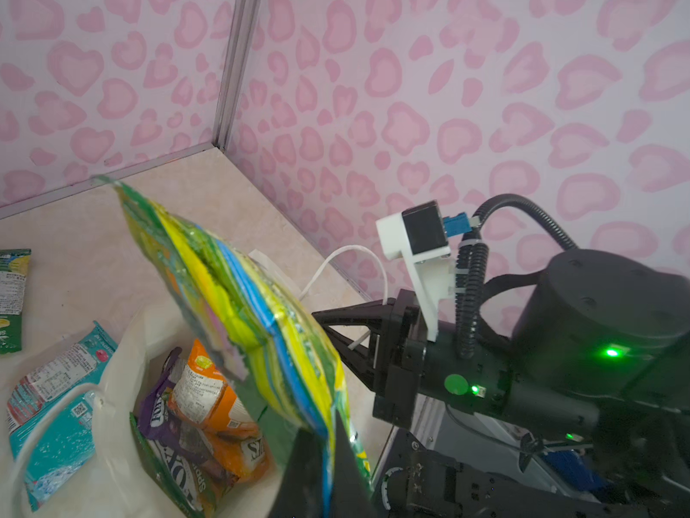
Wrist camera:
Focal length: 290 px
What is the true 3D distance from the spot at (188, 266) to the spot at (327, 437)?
About 5.7 centimetres.
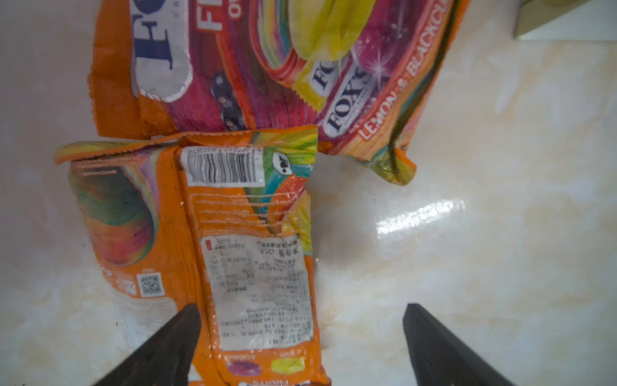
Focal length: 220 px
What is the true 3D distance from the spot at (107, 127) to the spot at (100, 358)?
About 16.5 centimetres.
